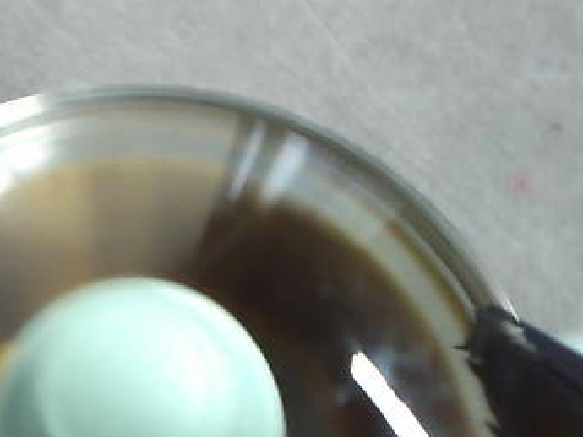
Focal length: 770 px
Question: Suppose the knob leans over sideways onto the lid. Which side of the knob should be propped, right or left, camera's view?
Answer: Right.

Question: To swap the places of the lid and the knob, which way in the image must the lid move, right or left?
Answer: Left.

Question: If each object's y is its pixel distance from the top edge of the image, which is farther from zero, the knob or the lid?
Answer: The knob.

Question: Suppose you list the objects from nearest to farthest relative to the camera. Is the lid listed later than the knob?
Answer: Yes.

Question: Relative to the lid, does the knob belong to the foreground or the background of the shot?
Answer: The foreground.

Question: Plotting raw top-origin pixel (x, y) centers on a standard y-up chart, which point sits nearer the chart's bottom, the knob or the lid?
Answer: The lid.

